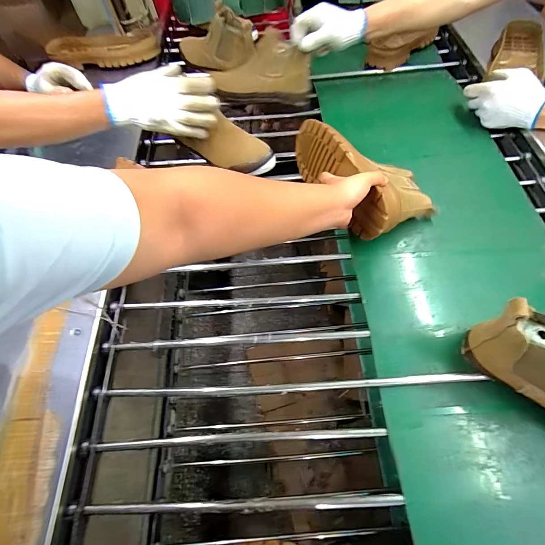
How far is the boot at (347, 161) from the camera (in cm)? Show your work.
Edge pixels: (304, 120), (401, 223)
Actual size ≈ 25.7 cm
Size in the image = √((401 − 304)² + (223 − 120)²) = 141 px
Focal length ≈ 320 px
Depth = focal length × actual size / size in the image = 320 × 25.7 / 141 = 58.3 cm
